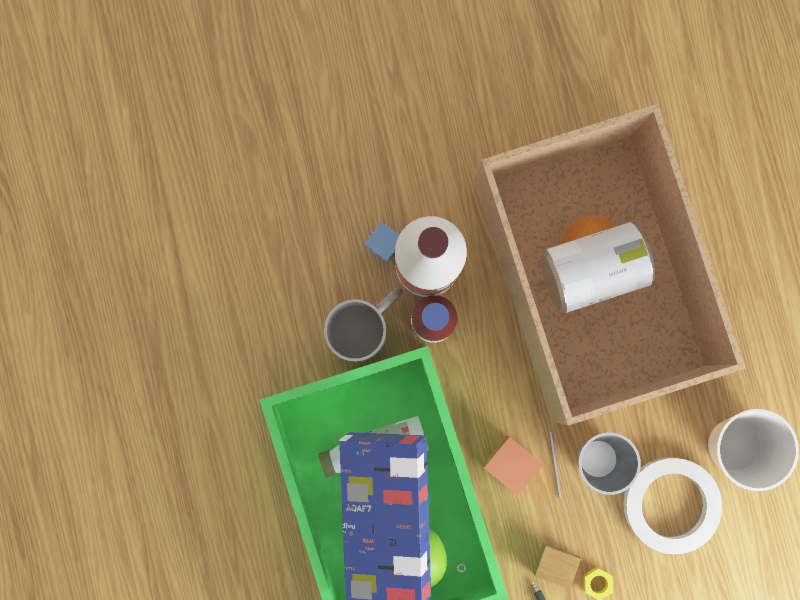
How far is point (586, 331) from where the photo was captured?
175.8 centimetres

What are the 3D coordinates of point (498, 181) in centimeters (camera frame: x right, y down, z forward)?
(11.7, -14.1, 176.7)

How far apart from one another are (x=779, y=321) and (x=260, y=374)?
618mm

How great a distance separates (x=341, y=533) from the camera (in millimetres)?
1745

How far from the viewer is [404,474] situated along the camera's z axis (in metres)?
1.615

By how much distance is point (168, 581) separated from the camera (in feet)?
5.726

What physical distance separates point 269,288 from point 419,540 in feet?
1.171

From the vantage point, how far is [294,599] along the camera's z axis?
1744 millimetres

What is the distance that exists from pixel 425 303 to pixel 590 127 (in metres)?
0.265

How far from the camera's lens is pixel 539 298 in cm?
176.0

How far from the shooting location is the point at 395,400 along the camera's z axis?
5.753 feet

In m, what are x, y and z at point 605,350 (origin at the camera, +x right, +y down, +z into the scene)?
(0.243, 0.060, 1.757)

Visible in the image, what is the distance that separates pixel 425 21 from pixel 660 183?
13.65 inches

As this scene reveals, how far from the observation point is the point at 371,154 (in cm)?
177.2

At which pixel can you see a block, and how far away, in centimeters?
(382,242), 173.3 centimeters
